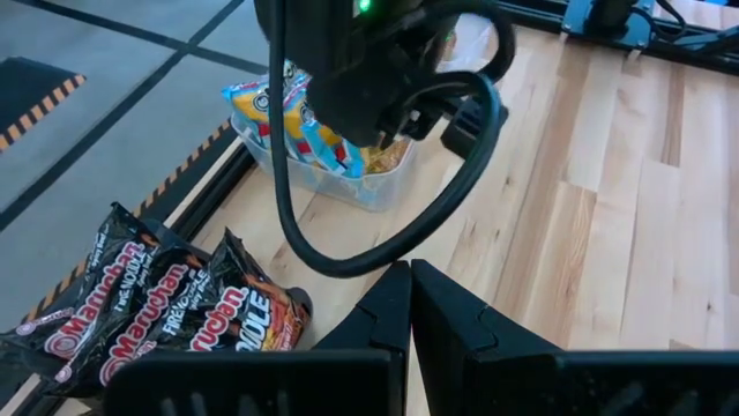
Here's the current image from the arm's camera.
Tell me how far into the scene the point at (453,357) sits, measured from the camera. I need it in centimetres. 6.5 centimetres
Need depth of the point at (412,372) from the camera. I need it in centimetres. 34.6 centimetres
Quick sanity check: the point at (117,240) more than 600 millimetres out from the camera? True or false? false
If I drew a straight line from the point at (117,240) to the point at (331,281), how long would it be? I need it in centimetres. 19.8 centimetres
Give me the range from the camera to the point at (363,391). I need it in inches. 1.4 inches
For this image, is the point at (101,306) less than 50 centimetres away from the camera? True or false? true
